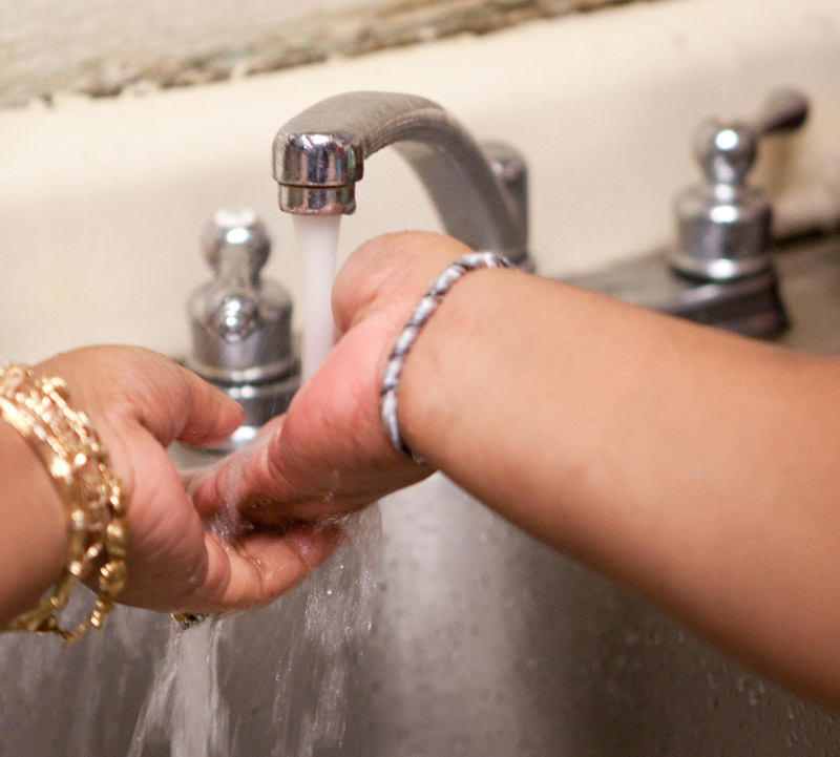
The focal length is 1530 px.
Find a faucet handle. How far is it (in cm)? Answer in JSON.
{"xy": [244, 321], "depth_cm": 53.8}
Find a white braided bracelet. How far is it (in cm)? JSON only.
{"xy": [415, 332], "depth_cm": 42.2}
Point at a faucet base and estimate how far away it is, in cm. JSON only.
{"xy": [696, 296], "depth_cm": 64.4}
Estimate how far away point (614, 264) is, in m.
0.69
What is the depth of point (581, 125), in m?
0.67
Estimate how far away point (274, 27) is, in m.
0.62
